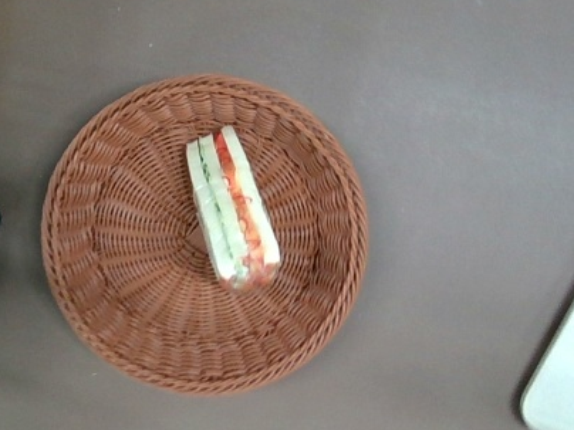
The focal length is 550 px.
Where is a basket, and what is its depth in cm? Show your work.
Pixel: (112, 285)
Opposite edges: (41, 234), (367, 234)
Apparent size = 367 - 41 = 326 px
Real size ≈ 29.0 cm
Depth = focal length · real size / apparent size = 550 · 29.0 / 326 = 48.9 cm
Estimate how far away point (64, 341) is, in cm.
57.4
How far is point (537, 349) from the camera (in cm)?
56.6
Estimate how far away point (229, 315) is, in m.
0.55
